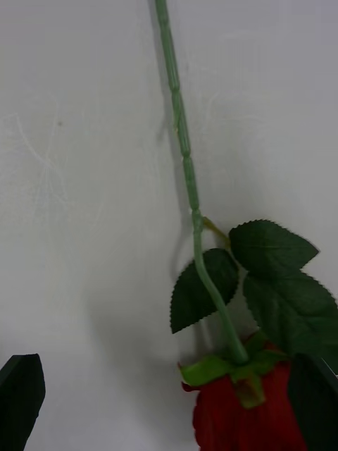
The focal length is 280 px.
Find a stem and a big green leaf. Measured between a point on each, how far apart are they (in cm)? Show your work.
Stem: at (239, 353), depth ≈ 17.5 cm
Big green leaf: at (262, 248), depth ≈ 16.1 cm
Difference in the image plane ≈ 6.9 cm
Depth difference = 17.5 - 16.1 = 1.4 cm
Distance = √(difference in the image plane² + depth difference²) = √(6.9² + 1.4²) = 7.0 cm
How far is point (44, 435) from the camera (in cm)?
16.3
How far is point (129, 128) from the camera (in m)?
0.148
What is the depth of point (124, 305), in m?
0.163
